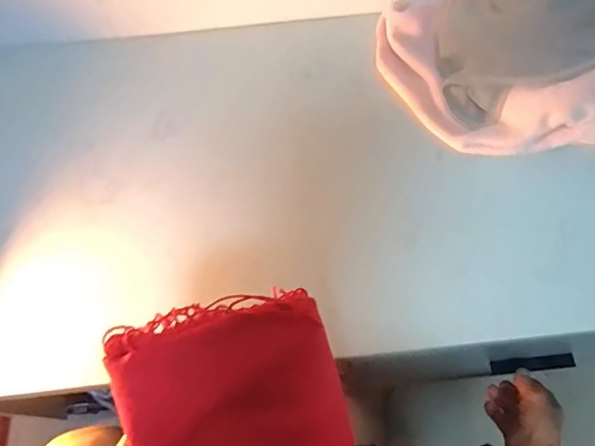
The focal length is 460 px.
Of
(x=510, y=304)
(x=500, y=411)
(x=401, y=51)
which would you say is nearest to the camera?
(x=510, y=304)

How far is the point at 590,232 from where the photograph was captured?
1.679 feet

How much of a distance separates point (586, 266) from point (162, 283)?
1.643 ft

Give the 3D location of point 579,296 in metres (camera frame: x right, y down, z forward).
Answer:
(0.319, 0.084, 0.483)

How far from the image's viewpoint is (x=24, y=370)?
0.568 metres

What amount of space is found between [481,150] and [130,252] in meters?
0.454

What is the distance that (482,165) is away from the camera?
1.882 ft

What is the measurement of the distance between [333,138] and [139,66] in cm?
30.1

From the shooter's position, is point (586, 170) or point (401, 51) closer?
point (586, 170)

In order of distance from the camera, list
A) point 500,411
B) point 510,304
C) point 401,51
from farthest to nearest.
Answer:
point 401,51
point 500,411
point 510,304

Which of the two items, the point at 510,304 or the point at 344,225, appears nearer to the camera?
the point at 510,304

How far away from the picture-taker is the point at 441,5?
0.638m

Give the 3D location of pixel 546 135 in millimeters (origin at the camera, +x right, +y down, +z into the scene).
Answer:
(306, -106, 551)

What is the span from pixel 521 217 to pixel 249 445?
411 mm

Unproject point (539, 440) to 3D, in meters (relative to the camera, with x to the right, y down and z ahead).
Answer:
(0.271, 0.245, 0.466)

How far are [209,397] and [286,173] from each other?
13.72 inches

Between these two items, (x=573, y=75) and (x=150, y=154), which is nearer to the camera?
(x=573, y=75)

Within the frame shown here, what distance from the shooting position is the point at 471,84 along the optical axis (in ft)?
1.963

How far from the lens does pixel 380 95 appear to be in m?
0.645

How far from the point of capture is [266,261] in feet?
1.864

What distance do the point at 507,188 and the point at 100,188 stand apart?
0.511 metres

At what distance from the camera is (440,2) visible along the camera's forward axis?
63.9 cm

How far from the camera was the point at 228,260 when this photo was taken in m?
0.579
